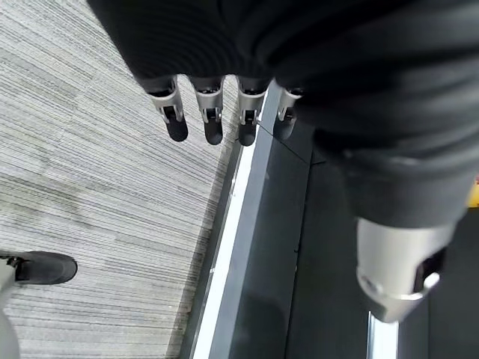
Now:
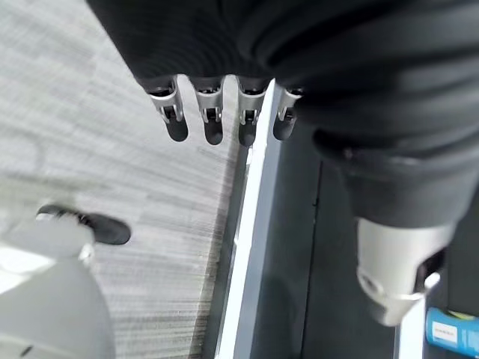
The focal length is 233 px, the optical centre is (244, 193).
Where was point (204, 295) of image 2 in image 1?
[170, 351]
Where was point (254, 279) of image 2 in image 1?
[224, 337]
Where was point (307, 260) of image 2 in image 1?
[284, 313]
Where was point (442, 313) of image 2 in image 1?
out of view
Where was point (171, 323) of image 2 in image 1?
out of view
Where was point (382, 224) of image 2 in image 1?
on the gripper
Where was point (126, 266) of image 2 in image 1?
[82, 319]
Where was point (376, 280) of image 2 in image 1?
on the gripper
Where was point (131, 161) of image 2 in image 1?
[102, 201]
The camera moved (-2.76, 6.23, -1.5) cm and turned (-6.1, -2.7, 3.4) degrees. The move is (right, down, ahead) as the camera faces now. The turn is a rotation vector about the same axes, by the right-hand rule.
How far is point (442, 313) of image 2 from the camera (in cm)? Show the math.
Same point in image 1: out of view, so can't triangulate
Depth ≈ 39.5 cm
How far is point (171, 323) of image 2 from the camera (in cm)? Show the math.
Same point in image 1: out of view, so can't triangulate
Depth ≈ 66.3 cm
